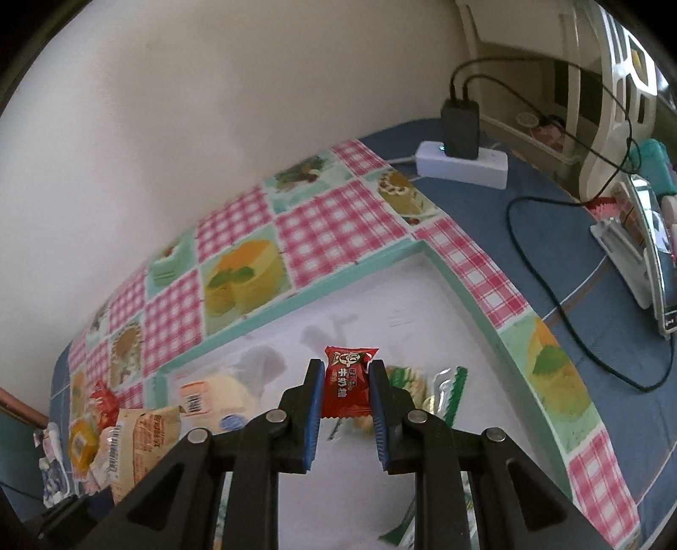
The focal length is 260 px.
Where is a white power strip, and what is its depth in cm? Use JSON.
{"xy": [460, 165], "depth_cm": 25.0}
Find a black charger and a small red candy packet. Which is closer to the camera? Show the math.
Black charger: at (460, 126), depth ≈ 21.1 cm
Small red candy packet: at (348, 383), depth ≈ 11.8 cm
Compare the depths: 11.8 < 21.1
Answer: small red candy packet
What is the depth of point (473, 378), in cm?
15.9
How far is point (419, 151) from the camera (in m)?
0.277
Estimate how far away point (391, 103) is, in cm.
34.9
